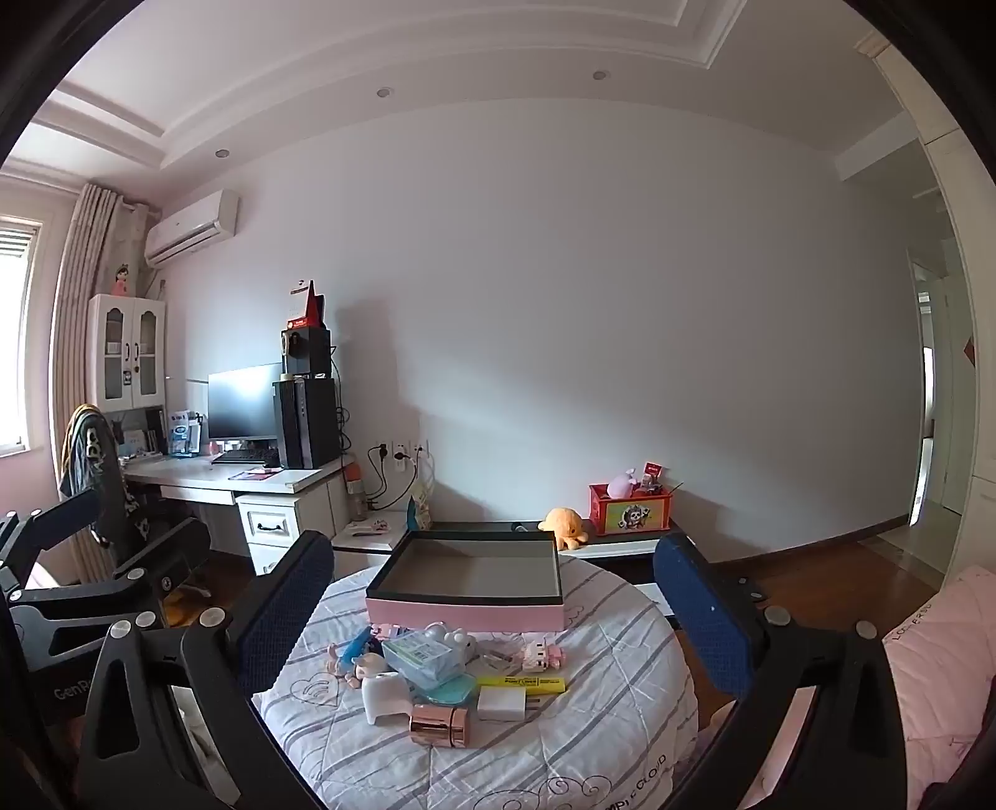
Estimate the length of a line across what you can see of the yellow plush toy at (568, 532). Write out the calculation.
Physical size ≈ 17.8 cm
Edge pixels: (549, 511), (579, 545)
Size in pixels = √((579 - 549)² + (545 - 511)²) = 45 px
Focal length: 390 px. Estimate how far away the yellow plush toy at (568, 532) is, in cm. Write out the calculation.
Depth = focal length × physical size / size in pixels = 390 × 17.8 / 45 = 154.3 cm
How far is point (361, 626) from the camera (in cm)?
48.5
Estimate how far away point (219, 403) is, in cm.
162.1
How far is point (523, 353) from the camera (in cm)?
166.0
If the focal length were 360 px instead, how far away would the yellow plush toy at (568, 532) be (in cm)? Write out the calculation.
Depth = focal length × physical size / size in pixels = 360 × 17.8 / 45 = 142.4 cm
